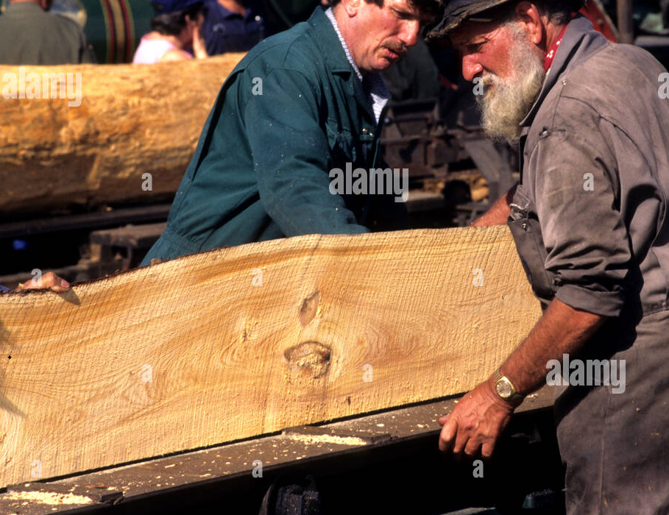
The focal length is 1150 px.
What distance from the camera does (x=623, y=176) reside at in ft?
7.19

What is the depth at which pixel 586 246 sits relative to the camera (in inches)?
84.6

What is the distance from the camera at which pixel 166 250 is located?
3073mm

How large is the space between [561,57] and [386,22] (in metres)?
0.73

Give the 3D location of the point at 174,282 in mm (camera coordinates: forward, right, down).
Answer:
(2307, -320, 50)

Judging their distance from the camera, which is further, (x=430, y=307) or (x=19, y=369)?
(x=430, y=307)

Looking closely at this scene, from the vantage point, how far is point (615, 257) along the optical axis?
2149 millimetres

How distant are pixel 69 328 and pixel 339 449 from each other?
1.91 ft

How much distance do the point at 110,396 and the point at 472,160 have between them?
5002 mm

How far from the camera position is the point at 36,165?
527cm

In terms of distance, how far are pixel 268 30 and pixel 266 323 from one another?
5.67 meters

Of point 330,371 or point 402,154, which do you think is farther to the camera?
point 402,154

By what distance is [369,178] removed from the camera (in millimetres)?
3161

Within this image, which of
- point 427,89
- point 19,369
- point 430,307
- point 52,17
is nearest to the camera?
point 19,369

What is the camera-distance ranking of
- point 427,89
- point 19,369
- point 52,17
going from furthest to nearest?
1. point 427,89
2. point 52,17
3. point 19,369

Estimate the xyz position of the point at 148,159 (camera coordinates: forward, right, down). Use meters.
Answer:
(5.63, -0.91, -0.48)

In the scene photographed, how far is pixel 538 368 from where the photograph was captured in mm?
2244

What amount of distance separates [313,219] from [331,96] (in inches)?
17.2

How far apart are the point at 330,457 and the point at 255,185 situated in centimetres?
90

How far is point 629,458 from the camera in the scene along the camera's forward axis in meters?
2.34

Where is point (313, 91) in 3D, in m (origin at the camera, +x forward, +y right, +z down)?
(2.88, -0.05, -0.42)

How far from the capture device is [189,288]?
2.33m

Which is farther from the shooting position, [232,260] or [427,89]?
[427,89]
